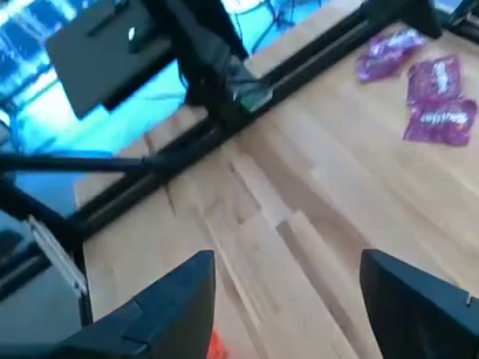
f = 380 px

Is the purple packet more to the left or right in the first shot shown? Right.
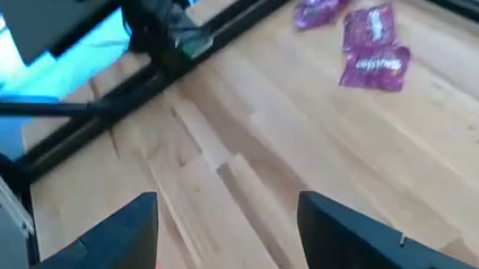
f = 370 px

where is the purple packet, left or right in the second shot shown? Right.
